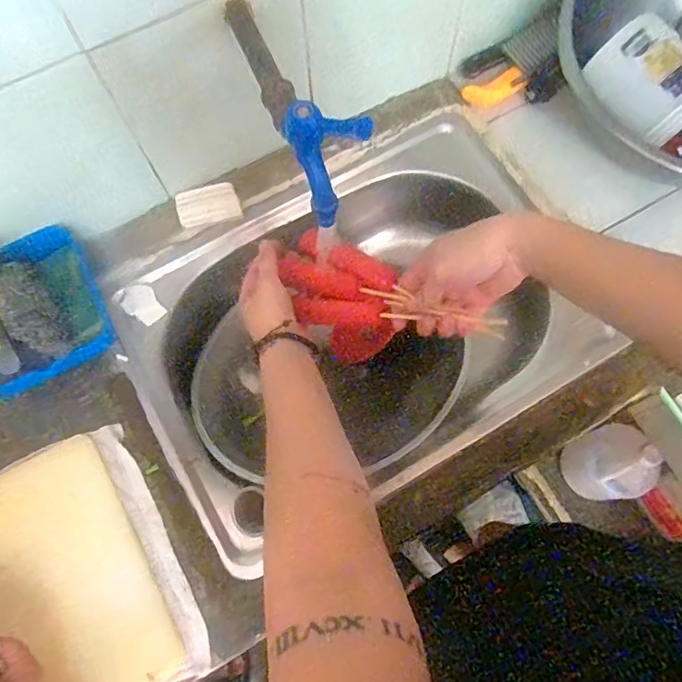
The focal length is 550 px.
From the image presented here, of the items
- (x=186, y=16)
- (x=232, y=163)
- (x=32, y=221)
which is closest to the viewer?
(x=186, y=16)

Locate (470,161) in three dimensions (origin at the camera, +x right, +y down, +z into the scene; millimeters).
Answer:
(171, -237, 719)

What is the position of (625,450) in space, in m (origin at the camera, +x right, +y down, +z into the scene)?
(0.574, 0.221, 1.108)

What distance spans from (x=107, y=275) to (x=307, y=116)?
35.1cm

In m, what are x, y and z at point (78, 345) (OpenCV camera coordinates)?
(-0.287, 0.005, 0.599)

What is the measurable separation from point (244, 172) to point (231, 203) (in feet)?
0.157

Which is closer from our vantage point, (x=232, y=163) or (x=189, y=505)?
(x=189, y=505)

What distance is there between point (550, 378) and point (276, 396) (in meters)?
0.359

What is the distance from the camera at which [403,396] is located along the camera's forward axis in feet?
2.161

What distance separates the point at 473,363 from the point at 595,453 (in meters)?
0.620

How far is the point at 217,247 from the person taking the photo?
0.674 meters

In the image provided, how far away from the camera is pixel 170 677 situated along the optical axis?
50.6 cm

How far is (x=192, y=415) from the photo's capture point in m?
0.641

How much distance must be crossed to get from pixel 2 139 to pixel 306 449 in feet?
1.514

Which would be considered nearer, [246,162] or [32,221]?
[32,221]

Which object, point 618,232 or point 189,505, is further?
point 618,232

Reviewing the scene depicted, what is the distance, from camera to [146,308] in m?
0.649

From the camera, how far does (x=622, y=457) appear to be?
1.115 metres

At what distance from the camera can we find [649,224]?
680mm

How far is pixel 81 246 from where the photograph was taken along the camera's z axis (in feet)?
2.056

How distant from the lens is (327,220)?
466 mm

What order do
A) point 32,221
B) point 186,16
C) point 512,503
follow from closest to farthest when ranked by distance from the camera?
point 186,16 → point 32,221 → point 512,503

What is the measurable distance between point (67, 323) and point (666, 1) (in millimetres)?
843
